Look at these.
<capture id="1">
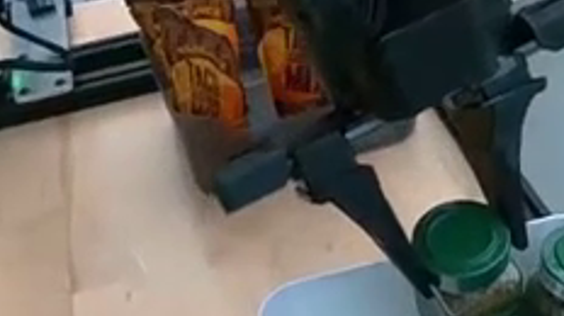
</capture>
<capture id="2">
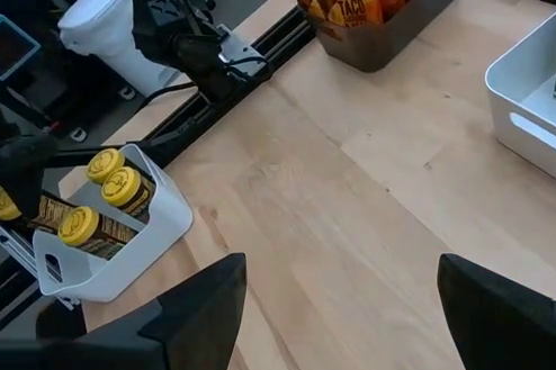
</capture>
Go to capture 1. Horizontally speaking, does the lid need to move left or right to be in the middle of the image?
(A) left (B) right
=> A
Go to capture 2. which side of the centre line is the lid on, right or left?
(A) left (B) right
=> A
